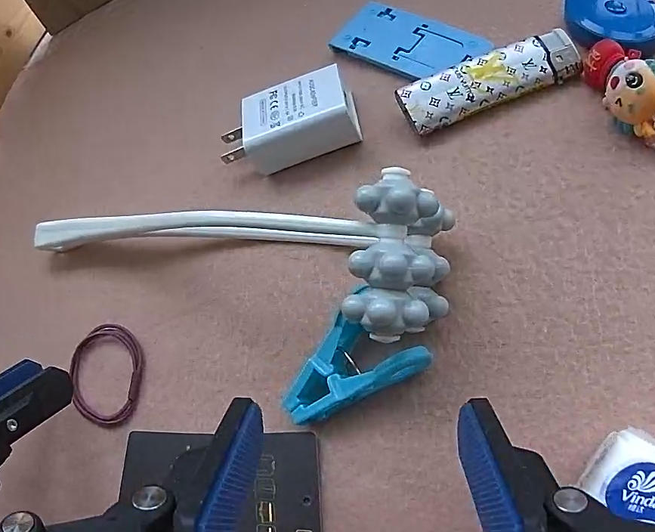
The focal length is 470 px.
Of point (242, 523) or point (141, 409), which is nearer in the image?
point (242, 523)

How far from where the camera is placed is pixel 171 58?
0.286 m

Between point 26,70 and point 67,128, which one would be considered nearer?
point 67,128

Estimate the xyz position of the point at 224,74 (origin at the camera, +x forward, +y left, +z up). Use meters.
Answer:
(0.252, 0.061, 0.111)

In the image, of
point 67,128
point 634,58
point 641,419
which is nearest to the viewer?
point 641,419

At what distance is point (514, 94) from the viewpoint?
0.558ft

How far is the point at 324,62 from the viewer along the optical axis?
22.3cm

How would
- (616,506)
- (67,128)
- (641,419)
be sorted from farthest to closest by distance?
(67,128) > (641,419) > (616,506)

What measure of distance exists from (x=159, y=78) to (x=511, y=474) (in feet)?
0.985

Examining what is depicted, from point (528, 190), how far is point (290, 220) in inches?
3.55

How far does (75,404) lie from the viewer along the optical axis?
0.202 m

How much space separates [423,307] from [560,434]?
2.44 inches

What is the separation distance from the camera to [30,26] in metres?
0.442

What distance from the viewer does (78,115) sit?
0.311m

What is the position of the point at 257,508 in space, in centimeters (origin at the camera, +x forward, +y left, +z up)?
(15.1, 2.7, -8.7)

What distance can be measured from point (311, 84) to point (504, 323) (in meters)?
0.124

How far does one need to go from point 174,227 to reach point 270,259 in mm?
43

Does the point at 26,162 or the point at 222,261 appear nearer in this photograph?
the point at 222,261

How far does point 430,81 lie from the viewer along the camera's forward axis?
0.576ft

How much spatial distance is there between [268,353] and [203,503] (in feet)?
0.329

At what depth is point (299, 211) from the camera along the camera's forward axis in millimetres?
193

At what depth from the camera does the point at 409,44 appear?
0.200 metres

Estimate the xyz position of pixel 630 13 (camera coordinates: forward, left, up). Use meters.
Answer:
(0.155, -0.133, 0.117)
